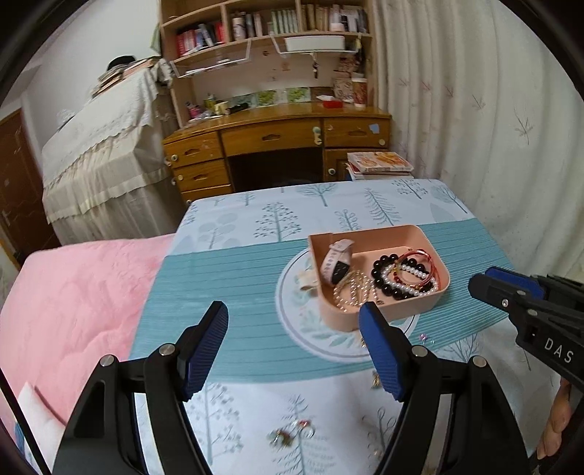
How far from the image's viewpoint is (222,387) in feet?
0.708

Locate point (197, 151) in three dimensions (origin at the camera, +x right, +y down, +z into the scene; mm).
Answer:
(-481, -496, 1015)

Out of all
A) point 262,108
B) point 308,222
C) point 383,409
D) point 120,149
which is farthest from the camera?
point 262,108

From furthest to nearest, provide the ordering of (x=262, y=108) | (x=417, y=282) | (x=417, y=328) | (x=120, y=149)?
(x=262, y=108) → (x=120, y=149) → (x=417, y=282) → (x=417, y=328)

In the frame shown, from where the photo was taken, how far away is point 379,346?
0.275ft

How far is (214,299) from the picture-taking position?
30.9 centimetres

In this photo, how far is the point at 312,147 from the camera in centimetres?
109.9

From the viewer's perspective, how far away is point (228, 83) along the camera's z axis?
3.846 feet

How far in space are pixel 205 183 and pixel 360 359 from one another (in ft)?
3.871

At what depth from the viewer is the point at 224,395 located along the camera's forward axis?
20.8 centimetres

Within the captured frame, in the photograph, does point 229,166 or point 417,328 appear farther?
point 229,166

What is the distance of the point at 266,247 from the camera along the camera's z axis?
1.239 ft

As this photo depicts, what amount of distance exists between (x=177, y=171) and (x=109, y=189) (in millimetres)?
492

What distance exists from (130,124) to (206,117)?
487mm

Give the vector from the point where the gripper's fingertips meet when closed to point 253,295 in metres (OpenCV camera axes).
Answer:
(-0.052, 0.032, 0.179)

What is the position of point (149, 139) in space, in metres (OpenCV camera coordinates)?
(-0.798, -0.614, 0.979)

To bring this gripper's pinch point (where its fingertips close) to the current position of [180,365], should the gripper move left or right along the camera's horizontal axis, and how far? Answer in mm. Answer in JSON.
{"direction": "left", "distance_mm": 40}

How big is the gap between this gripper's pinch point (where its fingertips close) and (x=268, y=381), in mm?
147

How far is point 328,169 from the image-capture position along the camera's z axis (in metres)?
1.088

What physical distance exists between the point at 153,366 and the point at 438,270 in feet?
1.057

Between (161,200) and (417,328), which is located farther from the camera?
(161,200)

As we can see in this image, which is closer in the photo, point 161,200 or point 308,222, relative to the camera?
point 308,222

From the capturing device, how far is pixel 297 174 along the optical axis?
140.2 cm

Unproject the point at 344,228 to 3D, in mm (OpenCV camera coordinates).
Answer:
(95, -35, 393)

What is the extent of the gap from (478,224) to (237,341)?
51.4 centimetres

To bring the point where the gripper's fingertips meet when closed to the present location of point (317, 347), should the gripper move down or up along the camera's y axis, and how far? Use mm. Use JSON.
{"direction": "down", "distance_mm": 82}

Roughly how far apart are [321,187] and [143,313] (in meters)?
0.448
